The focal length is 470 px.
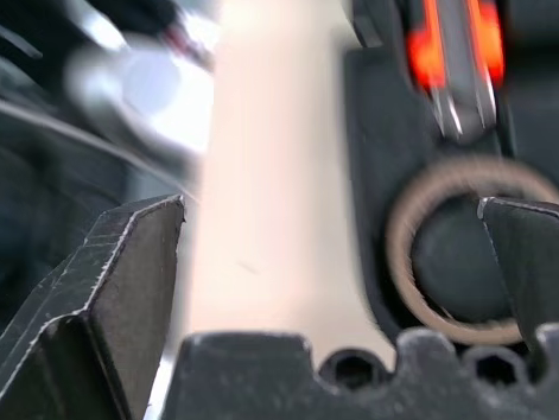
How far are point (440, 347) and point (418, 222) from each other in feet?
0.294

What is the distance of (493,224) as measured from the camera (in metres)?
0.103

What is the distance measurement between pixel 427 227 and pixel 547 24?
76mm

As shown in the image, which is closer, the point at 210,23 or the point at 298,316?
the point at 298,316

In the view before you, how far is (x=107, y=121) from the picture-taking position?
15.23 inches

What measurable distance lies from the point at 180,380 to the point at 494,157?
123 mm

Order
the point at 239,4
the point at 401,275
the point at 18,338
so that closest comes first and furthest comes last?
the point at 18,338 < the point at 401,275 < the point at 239,4

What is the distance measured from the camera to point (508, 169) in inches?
5.24

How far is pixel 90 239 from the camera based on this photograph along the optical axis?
0.240ft

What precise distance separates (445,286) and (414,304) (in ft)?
0.048

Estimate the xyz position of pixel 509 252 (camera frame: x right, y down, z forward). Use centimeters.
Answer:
(4.7, 0.9, 9.3)

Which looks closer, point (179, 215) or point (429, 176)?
point (179, 215)

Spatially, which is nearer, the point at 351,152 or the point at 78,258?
the point at 78,258

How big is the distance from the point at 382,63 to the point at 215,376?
0.126 metres

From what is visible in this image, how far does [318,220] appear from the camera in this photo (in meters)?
0.172

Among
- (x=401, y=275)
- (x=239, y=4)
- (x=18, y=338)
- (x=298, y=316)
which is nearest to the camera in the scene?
(x=18, y=338)

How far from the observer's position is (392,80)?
0.148 metres

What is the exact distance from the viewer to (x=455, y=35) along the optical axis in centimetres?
14.7

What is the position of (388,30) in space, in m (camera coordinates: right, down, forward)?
(0.036, -0.058, 0.149)

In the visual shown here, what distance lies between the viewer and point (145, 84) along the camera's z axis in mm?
417

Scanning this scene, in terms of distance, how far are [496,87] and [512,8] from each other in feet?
0.089

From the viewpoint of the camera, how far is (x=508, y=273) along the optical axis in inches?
3.70

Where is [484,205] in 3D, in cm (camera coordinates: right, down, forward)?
(4.9, -0.1, 11.0)
